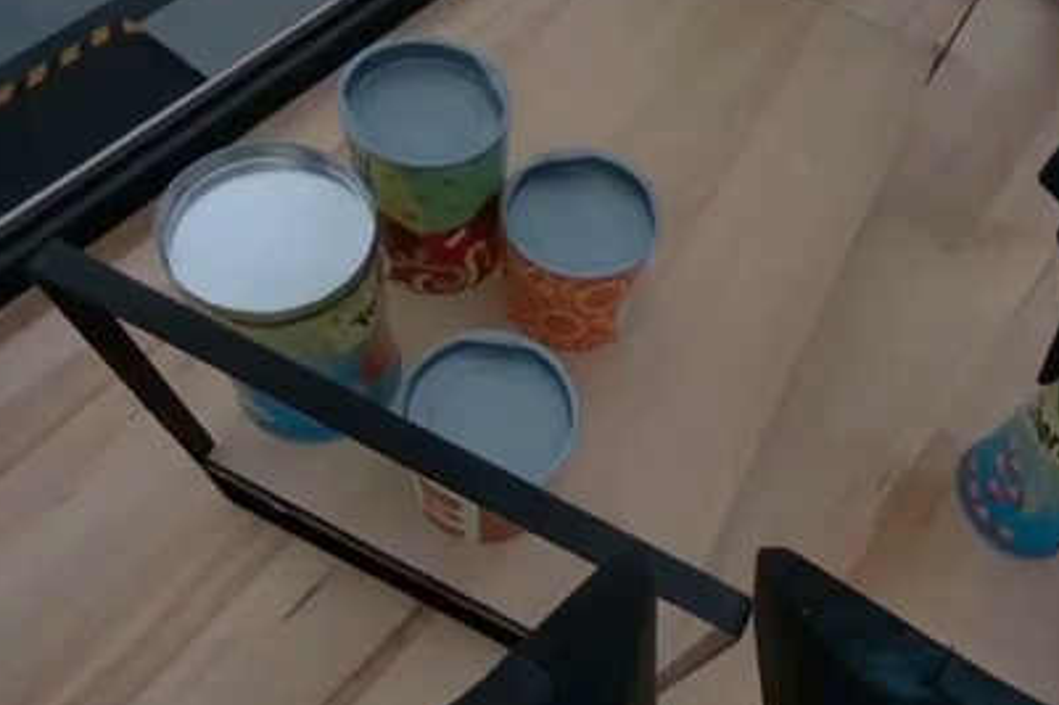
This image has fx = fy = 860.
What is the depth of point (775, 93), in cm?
50.6
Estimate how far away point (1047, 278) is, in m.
0.508
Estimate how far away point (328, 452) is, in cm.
34.5
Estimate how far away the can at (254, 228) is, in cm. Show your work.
Actual size ≈ 7.6 cm
Endpoints: (171, 185), (384, 296)
Size in pixels = sqrt((384 - 171)^2 + (296 - 185)^2) = 240 px
Distance from the camera = focal length * actual size / size in pixels = 860 * 7.6 / 240 = 27.2 cm
